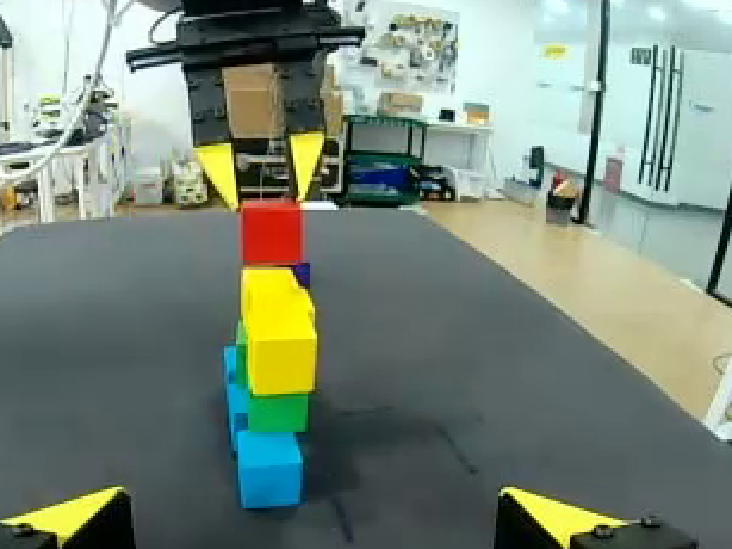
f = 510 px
Operator: What's the minimum gripper opening that fits around the slightly red cube at pixel (x=273, y=223)? Measure in millimetres.
Robot: 31 millimeters.
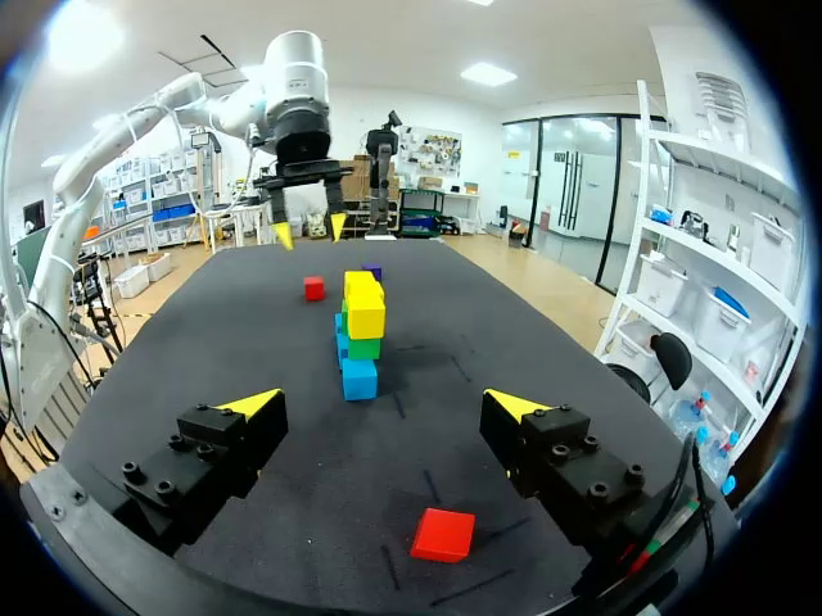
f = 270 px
Operator: What's the minimum gripper opening that fits around the yellow cube at pixel (x=366, y=307)? Measure in millimetres.
Robot: 30 millimeters.
